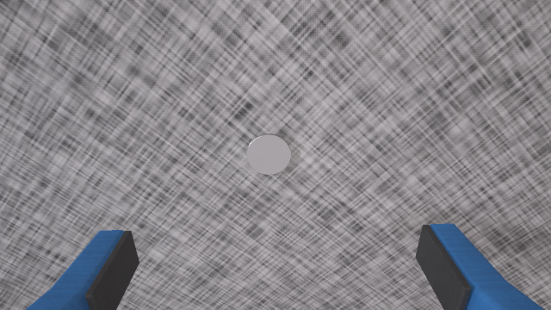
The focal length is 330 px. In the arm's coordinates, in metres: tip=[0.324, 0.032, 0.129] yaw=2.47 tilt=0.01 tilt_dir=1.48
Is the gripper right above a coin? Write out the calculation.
Coin: at (269, 154)
Going straight down, the gripper lands at: (275, 172)
Gap right in the picture ≈ -0.002 m
Gap up in the picture ≈ 0.010 m
Picture right, in the arm's axes = (cos(yaw), sin(yaw)) = (cos(2.47), sin(2.47)) = (-0.783, 0.622)
Picture up, in the arm's axes = (-sin(yaw), cos(yaw)) = (-0.622, -0.783)
Move = gap right · picture right + gap up · picture up = -0.002 · (-0.783, 0.622) + 0.010 · (-0.622, -0.783) = (-0.005, -0.009) m
New position = tip + move = (0.324, 0.032) + (-0.005, -0.009) = (0.319, 0.023) m
Length of the move = √((-0.005)² + (-0.009)²) = 0.010 m
Lined up (within 0.02 m)? 0.010 < 0.02, so yes
